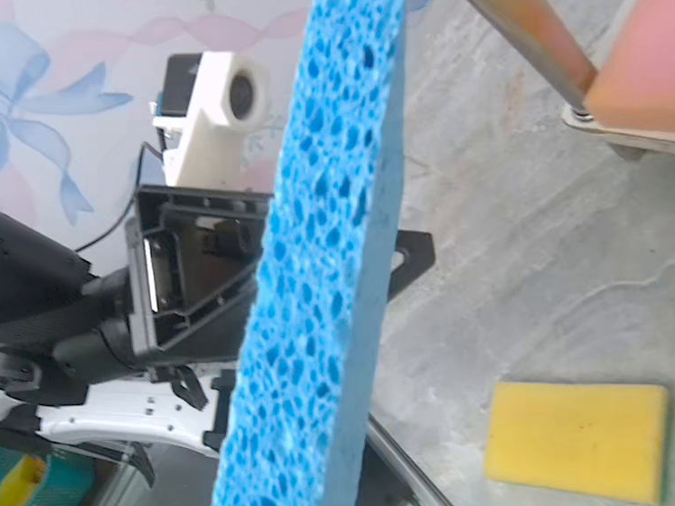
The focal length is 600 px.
1. Of the two, the blue sponge near (312,339) and the bright yellow sponge near (579,440), which one is farther back? Format: JSON
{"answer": "bright yellow sponge"}
2. How long is the bright yellow sponge near (579,440) in actual size? Use inches. Format: JSON
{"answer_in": 4.6}
